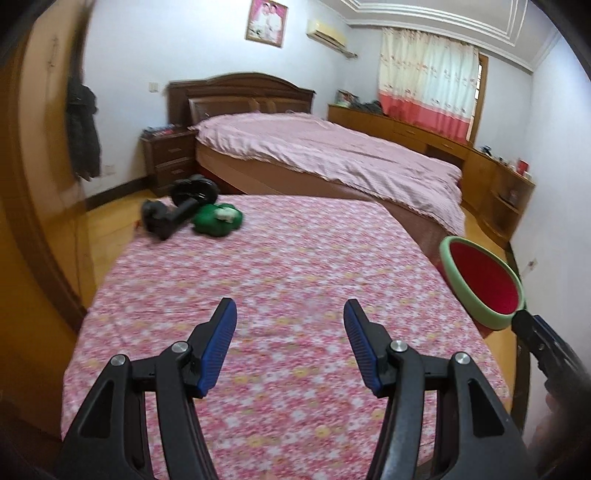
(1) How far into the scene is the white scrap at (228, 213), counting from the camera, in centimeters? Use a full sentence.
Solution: Along the camera's viewing axis, the white scrap at (228, 213) is 37.9 cm out.
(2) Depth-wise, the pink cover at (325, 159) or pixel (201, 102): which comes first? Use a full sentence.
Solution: The pink cover at (325, 159) and pixel (201, 102) differ in depth, and the closer of them is the pink cover at (325, 159).
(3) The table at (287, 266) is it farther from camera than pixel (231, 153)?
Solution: no
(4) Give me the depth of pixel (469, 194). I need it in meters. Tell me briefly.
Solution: Along the camera's viewing axis, pixel (469, 194) is 2.223 m out.
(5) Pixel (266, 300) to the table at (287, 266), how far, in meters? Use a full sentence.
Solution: Taking depth into account, pixel (266, 300) and the table at (287, 266) are 0.073 m apart.
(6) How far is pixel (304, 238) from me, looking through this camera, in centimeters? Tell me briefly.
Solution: Pixel (304, 238) appears at a camera distance of 40.2 cm.
